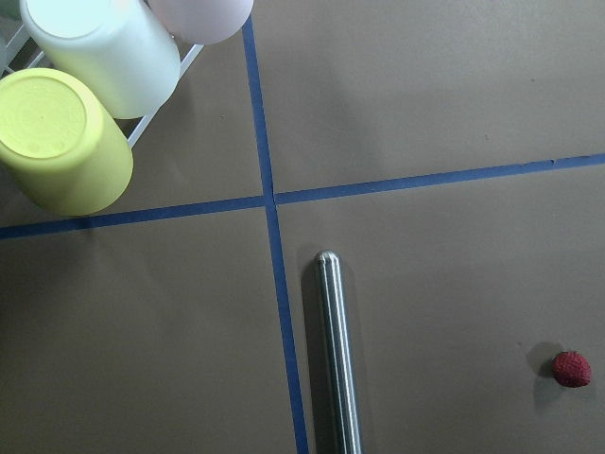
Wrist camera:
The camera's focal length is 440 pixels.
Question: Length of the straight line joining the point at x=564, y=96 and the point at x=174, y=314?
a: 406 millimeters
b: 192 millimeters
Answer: a

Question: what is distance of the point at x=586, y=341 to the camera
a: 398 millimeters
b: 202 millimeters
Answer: a

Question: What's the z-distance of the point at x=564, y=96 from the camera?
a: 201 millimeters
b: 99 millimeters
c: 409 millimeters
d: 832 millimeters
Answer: c

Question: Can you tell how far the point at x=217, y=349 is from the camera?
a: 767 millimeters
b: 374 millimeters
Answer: b

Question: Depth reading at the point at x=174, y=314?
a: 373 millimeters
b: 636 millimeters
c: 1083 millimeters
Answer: a

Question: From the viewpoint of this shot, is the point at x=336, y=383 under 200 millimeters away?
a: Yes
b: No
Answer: b

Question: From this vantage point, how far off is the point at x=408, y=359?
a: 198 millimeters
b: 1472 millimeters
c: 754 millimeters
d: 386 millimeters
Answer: d

